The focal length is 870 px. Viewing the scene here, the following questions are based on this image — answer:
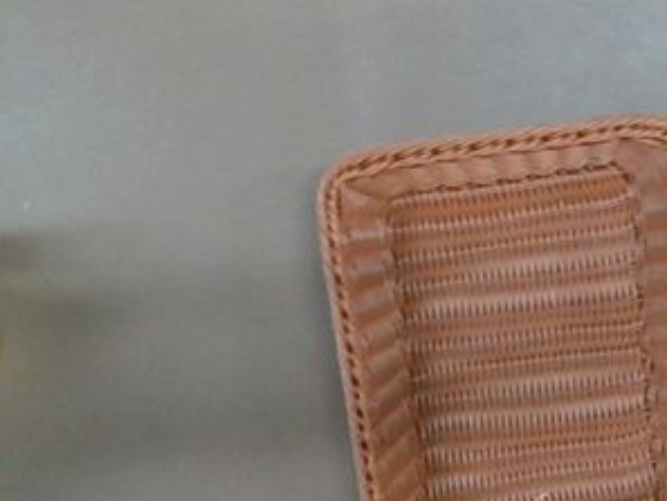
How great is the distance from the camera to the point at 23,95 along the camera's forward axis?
657mm

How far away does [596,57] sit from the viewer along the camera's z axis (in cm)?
56.7

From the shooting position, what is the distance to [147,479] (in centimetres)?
68.0

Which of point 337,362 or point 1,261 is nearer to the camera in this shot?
point 337,362

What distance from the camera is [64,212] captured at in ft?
2.18

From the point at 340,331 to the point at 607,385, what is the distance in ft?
0.64

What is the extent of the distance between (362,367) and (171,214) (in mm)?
178

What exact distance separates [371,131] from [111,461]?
1.042 ft

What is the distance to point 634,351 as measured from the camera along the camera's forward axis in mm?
585

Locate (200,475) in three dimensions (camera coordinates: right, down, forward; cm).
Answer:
(-9.7, 16.9, 67.0)

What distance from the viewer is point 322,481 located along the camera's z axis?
0.65 meters

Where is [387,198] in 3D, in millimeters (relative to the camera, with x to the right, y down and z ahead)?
(38, -35, 603)

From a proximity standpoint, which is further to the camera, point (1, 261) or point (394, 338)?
point (1, 261)

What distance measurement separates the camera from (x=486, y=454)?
620 millimetres

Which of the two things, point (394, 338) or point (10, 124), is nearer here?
point (394, 338)

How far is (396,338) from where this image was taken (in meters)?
0.61

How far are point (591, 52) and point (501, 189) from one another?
0.11 meters

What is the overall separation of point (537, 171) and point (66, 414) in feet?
1.29

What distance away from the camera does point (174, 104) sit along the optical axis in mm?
634

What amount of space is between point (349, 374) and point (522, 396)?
0.422 feet

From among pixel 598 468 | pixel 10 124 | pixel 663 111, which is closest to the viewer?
pixel 663 111

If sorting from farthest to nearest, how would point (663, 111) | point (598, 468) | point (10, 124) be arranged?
1. point (10, 124)
2. point (598, 468)
3. point (663, 111)

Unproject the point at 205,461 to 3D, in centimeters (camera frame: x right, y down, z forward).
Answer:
(-9.3, 15.8, 66.7)
